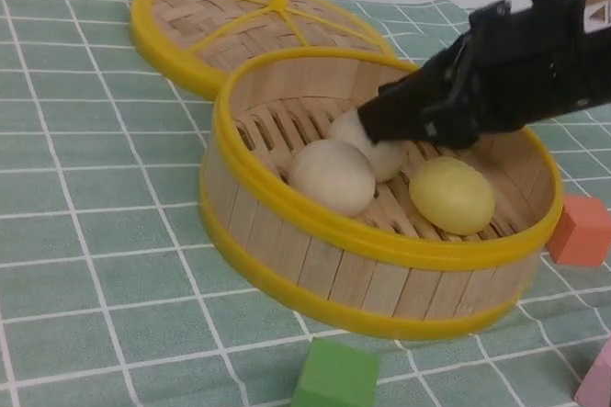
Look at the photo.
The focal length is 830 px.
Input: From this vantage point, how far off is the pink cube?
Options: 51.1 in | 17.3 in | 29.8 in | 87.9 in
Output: 17.3 in
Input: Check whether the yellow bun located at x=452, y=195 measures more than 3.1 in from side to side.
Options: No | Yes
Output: No
